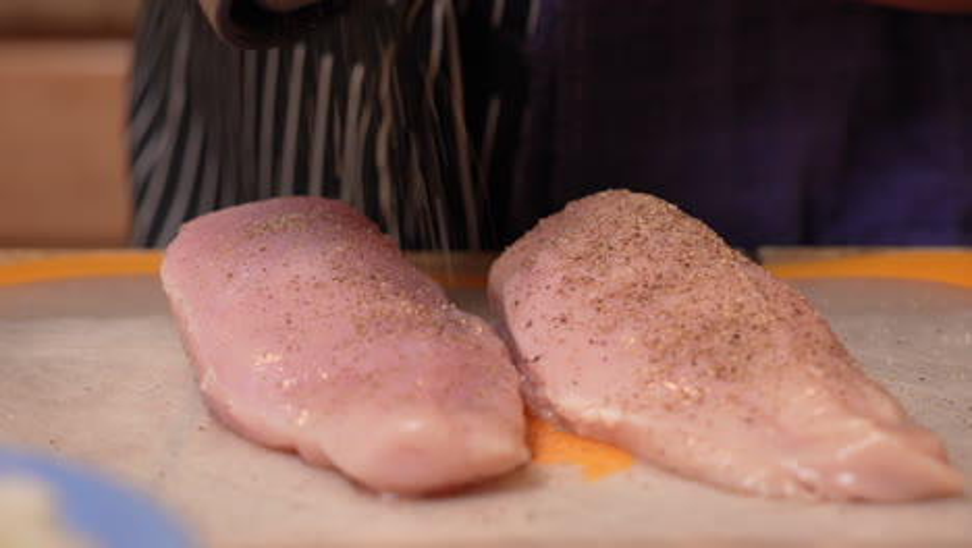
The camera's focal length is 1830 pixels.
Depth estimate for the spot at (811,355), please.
56.8cm
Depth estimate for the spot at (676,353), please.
57.7cm
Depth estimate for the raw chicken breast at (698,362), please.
57.2cm
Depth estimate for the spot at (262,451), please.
57.1cm
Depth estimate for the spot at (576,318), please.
60.7cm
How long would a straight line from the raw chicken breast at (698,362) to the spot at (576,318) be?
5.2cm
